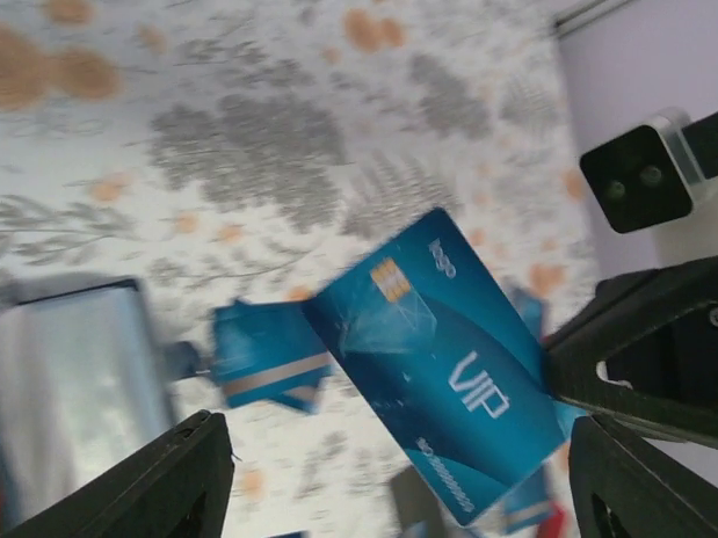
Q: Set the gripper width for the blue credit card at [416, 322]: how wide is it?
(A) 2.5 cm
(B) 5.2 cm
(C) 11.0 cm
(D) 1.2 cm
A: B
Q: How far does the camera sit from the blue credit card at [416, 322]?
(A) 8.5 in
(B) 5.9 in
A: B
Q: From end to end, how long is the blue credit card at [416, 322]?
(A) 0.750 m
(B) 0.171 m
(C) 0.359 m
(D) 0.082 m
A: D
